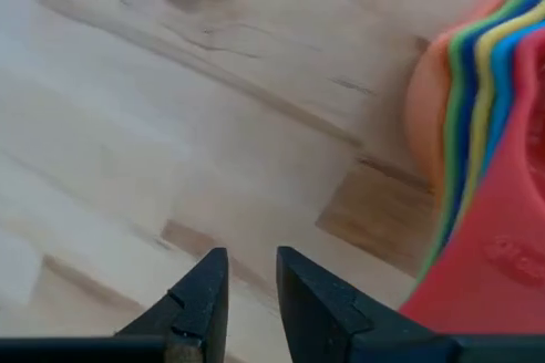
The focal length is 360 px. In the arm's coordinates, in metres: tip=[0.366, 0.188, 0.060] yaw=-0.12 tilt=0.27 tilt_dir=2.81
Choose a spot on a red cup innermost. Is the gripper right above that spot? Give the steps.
Red cup innermost: at (525, 166)
Spot straight below the gripper: (280, 199)
Gap right in the image ≈ 0.063 m
Gap up in the image ≈ 0.033 m
Image right, in the arm's axes = (cos(yaw), sin(yaw)) = (cos(-0.12), sin(-0.12)) = (0.993, -0.120)
Image up, in the arm's axes = (-sin(yaw), cos(yaw)) = (0.120, 0.993)
Move = gap right * image right + gap up * image up = 0.063 * (0.993, -0.120) + 0.033 * (0.120, 0.993) = (0.067, 0.025) m
Goal = tip + move = (0.366, 0.188) + (0.067, 0.025) = (0.433, 0.213) m
Distance to move = sqrt(0.067^2 + 0.025^2) = 0.072 m
Lined up (within 0.02 m)? 0.072 >= 0.02, so no
